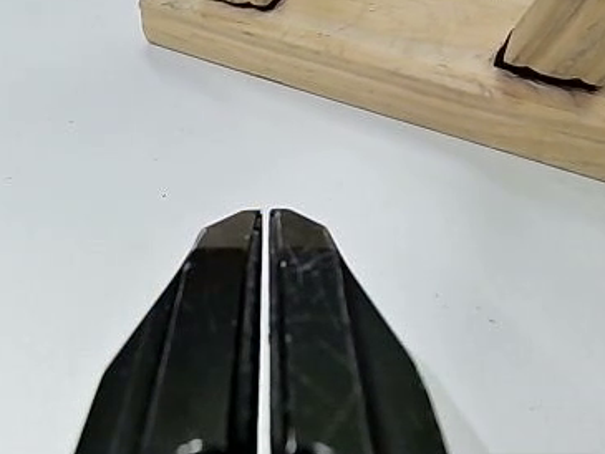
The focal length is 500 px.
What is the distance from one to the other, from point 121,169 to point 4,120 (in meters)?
0.060

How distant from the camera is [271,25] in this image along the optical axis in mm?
205

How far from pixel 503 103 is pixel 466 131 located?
18 millimetres

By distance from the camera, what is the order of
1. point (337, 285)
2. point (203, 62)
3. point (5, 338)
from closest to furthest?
point (337, 285)
point (5, 338)
point (203, 62)

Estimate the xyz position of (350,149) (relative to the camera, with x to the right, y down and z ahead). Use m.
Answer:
(0.019, -0.030, 0.196)

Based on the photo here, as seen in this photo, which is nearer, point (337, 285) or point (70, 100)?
point (337, 285)

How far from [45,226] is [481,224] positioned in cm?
15.4

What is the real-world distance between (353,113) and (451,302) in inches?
3.47

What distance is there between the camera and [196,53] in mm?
224

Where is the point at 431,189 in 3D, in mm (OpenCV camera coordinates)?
(47, -14, 186)

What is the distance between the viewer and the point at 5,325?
0.512ft

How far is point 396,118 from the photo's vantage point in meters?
0.205

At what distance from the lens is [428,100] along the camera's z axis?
193 mm

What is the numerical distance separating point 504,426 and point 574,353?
32mm

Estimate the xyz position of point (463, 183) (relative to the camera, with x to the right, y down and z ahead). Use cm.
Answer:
(5.9, -1.6, 18.8)

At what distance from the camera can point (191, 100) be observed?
21.2cm

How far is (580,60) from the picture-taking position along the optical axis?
17.2 cm

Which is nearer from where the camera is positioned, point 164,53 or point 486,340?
point 486,340

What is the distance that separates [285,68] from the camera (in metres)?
0.210

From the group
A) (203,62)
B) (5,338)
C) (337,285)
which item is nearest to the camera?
(337,285)

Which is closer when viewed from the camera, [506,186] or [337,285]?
[337,285]

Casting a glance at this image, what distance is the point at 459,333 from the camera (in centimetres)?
15.6

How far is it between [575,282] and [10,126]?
218 mm
